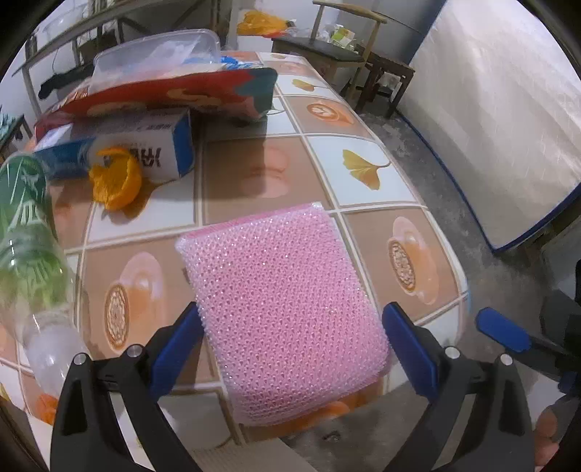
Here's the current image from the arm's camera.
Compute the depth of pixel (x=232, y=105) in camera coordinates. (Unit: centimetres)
Approx. 13.7 cm.
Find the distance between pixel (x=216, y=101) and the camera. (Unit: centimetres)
Approx. 13.0 cm.
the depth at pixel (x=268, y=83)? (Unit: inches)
Approx. 4.5 in.
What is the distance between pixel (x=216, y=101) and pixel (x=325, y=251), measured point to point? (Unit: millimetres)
Approx. 127 mm.
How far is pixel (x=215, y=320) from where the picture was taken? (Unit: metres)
Approx. 0.093 m.
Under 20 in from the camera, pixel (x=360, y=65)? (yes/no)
No.
